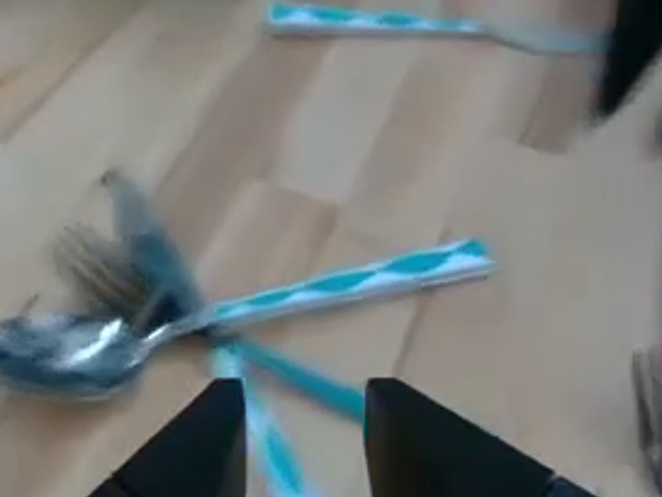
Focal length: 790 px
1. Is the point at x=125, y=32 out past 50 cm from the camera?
No
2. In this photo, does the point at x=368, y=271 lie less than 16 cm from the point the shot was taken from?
No
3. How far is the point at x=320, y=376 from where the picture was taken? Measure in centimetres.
28.7 cm
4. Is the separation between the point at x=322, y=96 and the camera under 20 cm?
No
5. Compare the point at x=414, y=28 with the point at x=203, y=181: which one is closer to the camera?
The point at x=203, y=181
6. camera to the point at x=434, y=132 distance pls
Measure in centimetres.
39.2 cm
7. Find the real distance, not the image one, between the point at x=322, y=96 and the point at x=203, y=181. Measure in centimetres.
8.7 cm
